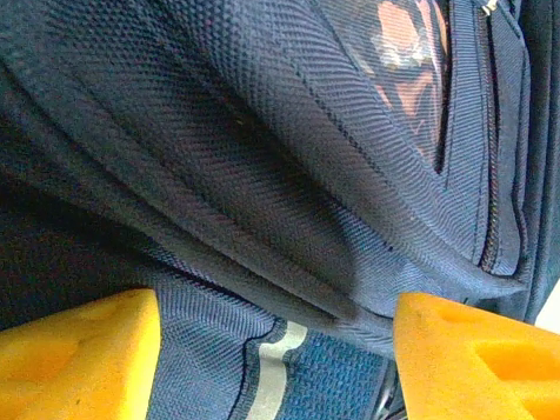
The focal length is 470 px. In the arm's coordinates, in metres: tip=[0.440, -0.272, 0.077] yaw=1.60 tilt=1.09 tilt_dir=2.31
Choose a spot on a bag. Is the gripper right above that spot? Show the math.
Bag: at (247, 95)
Going straight down, the gripper lands at: (255, 311)
Gap right in the picture ≈ -0.019 m
Gap up in the picture ≈ 0.040 m
Picture right, in the arm's axes = (cos(yaw), sin(yaw)) = (cos(1.60), sin(1.60)) = (-0.029, 1.000)
Picture up, in the arm's axes = (-sin(yaw), cos(yaw)) = (-1.000, -0.029)
Move = gap right · picture right + gap up · picture up = -0.019 · (-0.029, 1.000) + 0.040 · (-1.000, -0.029) = (-0.039, -0.020) m
New position = tip + move = (0.440, -0.272) + (-0.039, -0.020) = (0.401, -0.292) m
Length of the move = √((-0.039)² + (-0.020)²) = 0.044 m
Lined up (within 0.02 m)? 0.044 ≥ 0.02, so no
